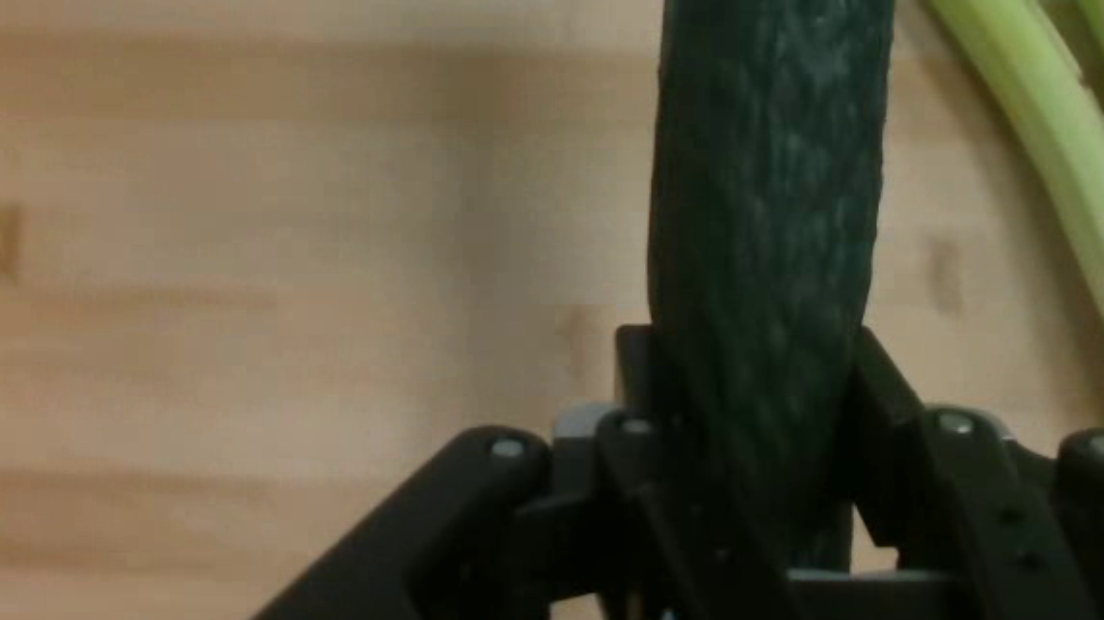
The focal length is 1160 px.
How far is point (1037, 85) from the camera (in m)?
0.30
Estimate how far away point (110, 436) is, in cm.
31.0
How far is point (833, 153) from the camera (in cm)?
14.8
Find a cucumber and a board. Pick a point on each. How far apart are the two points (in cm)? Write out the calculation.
Cucumber: at (777, 145), depth ≈ 14.6 cm
Board: at (288, 299), depth ≈ 31.7 cm
Difference in the image plane ≈ 10.7 cm
Depth difference = 31.7 - 14.6 = 17.1 cm
Straight-line distance = √(difference in the image plane² + depth difference²) = √(10.7² + 17.1²) = 20.2 cm
